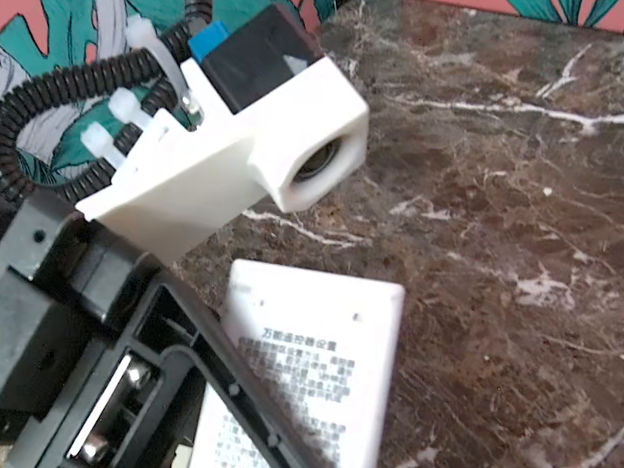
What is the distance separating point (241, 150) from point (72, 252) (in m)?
0.06

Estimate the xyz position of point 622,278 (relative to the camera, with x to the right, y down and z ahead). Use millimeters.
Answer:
(183, 31, 365)

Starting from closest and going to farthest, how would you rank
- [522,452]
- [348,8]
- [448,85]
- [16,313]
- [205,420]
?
1. [16,313]
2. [205,420]
3. [522,452]
4. [448,85]
5. [348,8]

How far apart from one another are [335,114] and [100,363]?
8.9 centimetres

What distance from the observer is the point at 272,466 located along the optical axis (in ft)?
0.39

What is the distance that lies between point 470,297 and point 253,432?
0.28m

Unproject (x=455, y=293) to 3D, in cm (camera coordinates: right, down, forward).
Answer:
(9.3, 4.2, 37.7)

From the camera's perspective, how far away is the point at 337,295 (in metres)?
0.14

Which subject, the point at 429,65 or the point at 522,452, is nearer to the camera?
the point at 522,452

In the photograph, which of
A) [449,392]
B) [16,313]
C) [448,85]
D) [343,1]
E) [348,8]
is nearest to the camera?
[16,313]

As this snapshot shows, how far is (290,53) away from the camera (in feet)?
0.52

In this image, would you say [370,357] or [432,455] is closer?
[370,357]

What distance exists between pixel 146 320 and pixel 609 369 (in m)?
0.29

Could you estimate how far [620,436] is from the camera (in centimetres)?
29.7

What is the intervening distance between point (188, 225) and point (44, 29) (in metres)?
0.46

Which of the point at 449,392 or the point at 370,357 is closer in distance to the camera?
the point at 370,357

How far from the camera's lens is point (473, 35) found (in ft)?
1.92

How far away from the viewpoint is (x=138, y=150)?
0.16 m

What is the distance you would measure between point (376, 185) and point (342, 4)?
37.4 centimetres

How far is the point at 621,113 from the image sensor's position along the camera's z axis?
1.527 ft

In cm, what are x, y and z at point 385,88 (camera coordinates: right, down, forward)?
(6.3, -12.7, 56.0)

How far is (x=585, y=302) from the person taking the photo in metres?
0.36

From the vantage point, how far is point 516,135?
0.47m
